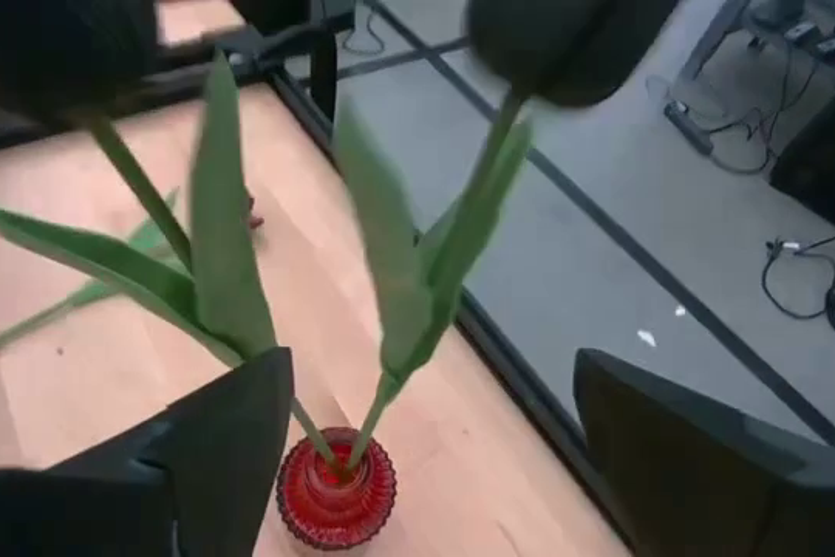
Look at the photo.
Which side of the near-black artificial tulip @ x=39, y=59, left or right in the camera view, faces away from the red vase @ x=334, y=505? Left
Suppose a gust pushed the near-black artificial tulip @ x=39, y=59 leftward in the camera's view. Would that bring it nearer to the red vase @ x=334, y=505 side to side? No
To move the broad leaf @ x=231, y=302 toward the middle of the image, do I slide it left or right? Right
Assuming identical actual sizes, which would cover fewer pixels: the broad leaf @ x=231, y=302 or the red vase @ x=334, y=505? The red vase
